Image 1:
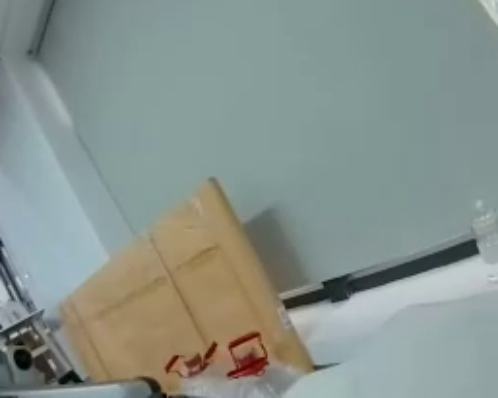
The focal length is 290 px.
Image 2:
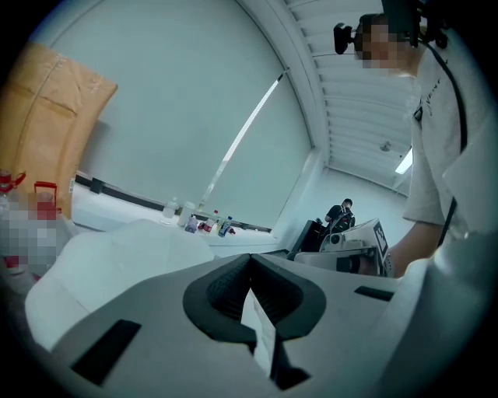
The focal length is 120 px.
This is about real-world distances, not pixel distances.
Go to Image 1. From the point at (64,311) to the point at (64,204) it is 3.6 ft.
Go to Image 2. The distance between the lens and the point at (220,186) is 4.1 ft.
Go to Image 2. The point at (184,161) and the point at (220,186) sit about 1.5 ft from each other.
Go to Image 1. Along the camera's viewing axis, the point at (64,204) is 5.6 ft out.
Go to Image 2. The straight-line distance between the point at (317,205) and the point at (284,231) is 5.0 ft.
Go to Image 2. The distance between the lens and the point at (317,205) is 10.8 ft.
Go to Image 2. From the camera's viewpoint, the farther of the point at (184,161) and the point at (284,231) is the point at (284,231).
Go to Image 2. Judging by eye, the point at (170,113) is 2.2 ft from the camera.
